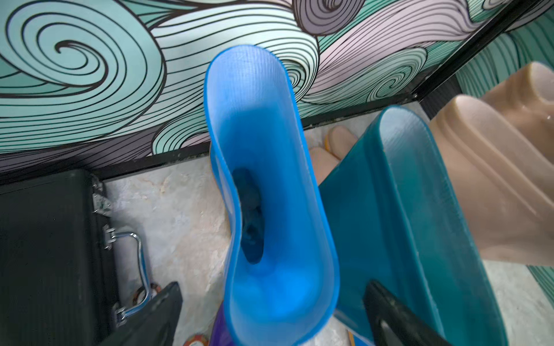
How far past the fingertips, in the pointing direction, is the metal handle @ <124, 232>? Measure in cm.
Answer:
17.0 cm
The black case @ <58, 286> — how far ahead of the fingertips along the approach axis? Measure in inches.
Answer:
3.5 in
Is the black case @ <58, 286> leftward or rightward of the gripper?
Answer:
Left
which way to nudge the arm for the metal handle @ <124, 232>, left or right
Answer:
Left
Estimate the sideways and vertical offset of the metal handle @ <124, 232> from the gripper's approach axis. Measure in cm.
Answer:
Left: 23.2 cm and down: 12.0 cm
